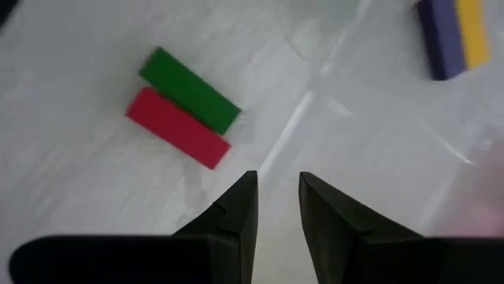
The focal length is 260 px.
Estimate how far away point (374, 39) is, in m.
0.227
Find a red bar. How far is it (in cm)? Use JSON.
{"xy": [154, 113], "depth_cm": 18.5}
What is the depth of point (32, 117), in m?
0.177
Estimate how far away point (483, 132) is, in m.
0.275
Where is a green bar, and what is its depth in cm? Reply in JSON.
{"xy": [177, 83], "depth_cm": 18.6}
